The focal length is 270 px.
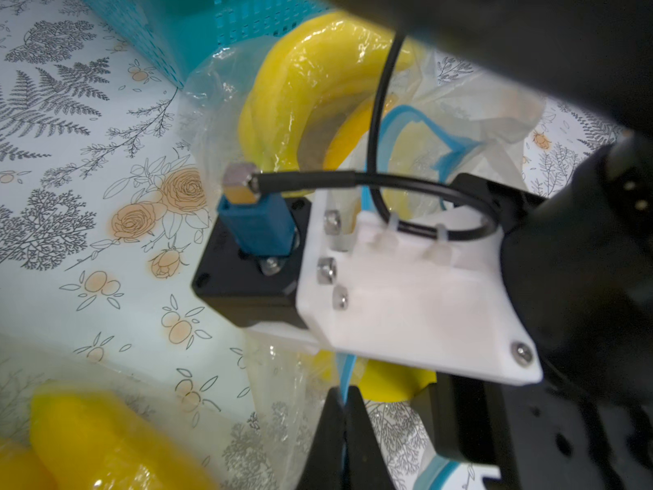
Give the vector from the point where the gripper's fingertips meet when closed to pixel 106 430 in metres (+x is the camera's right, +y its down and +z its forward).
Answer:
(-0.097, 0.023, 0.025)

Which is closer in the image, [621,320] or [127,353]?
[621,320]

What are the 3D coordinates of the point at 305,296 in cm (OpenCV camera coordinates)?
(-0.5, 1.2, 7.2)

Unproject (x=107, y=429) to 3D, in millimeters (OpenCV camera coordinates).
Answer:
(-92, 72, 120)

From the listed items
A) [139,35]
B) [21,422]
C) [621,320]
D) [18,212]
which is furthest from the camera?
[139,35]

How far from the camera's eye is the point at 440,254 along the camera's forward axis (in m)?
0.08

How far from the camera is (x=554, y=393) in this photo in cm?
7.4

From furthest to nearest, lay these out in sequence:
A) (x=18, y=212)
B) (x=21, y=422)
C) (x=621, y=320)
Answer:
(x=18, y=212) > (x=21, y=422) > (x=621, y=320)

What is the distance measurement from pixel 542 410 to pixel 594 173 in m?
0.06

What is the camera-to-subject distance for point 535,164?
27.1 centimetres

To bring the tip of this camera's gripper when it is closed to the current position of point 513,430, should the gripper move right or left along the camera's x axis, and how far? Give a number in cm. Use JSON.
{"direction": "right", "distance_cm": 4.4}

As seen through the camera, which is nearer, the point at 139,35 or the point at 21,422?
the point at 21,422

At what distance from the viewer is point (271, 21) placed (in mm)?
214

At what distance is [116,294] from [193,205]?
0.233 ft

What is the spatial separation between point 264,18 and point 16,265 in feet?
0.73

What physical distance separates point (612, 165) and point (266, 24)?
0.24 m

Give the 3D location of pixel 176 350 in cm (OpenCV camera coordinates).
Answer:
(-8.7, 5.7, 16.4)

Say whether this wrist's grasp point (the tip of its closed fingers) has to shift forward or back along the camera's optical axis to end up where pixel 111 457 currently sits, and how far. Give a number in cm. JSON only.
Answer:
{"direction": "forward", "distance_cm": 1.9}

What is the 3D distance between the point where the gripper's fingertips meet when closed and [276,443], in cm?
8.0

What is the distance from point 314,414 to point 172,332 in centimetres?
9.5

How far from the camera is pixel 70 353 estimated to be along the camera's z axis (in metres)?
0.16

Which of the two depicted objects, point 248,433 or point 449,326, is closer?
point 449,326

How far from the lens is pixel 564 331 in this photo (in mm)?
69

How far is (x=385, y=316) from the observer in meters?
0.08

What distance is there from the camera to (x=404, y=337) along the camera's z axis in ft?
0.26

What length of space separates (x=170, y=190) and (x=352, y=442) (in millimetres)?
203

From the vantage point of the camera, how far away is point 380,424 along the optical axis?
0.16 metres
